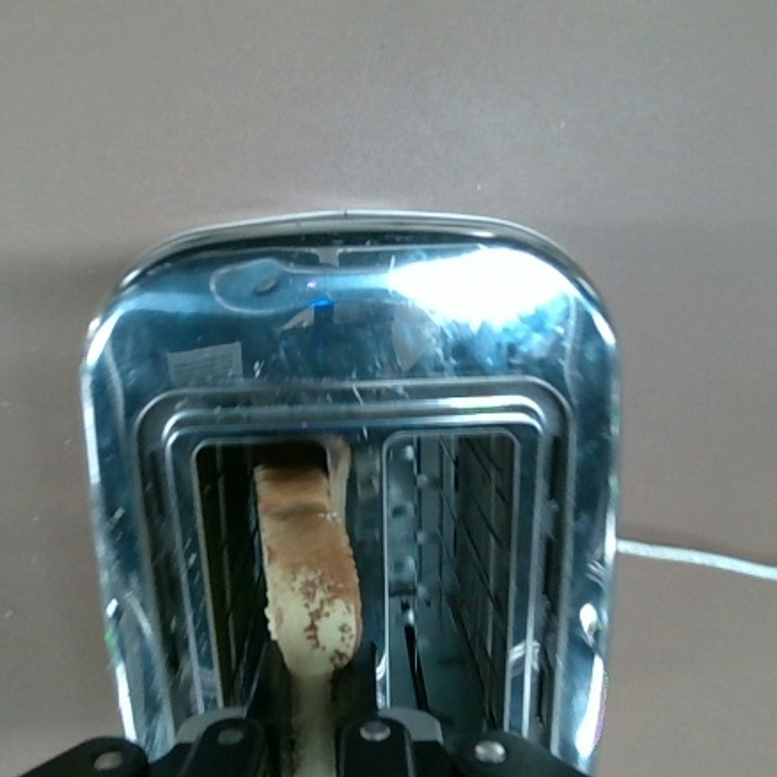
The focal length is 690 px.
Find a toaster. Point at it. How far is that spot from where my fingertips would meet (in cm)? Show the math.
Where the fingertips would meet: at (319, 678), depth ~ 16.4 cm
Toaster: at (428, 355), depth ~ 18.0 cm
Forward = object depth - fingertip depth = 18.0 - 16.4 = 1.6 cm
Right of the fingertips ~ 2.8 cm
Down from the fingertips ~ -7.9 cm
Straight-line distance = sqrt(forward**2 + right**2 + down**2) = sqrt(1.6**2 + 2.8**2 + (-7.9)**2) = 8.5 cm
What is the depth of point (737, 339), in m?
0.372
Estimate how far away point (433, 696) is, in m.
0.296
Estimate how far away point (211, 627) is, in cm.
20.8
